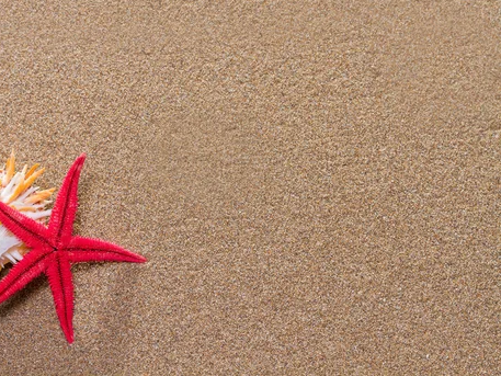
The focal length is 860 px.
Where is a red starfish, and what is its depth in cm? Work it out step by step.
Location: (53, 250)
Edge pixels: (68, 340), (83, 154)
Apparent size = √((83 - 68)² + (340 - 154)²) = 187 px
True size ≈ 10.2 cm
Depth = focal length × true size / apparent size = 860 × 10.2 / 187 = 46.9 cm
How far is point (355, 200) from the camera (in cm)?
51.0
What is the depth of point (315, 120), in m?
0.520
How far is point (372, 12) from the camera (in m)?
0.533
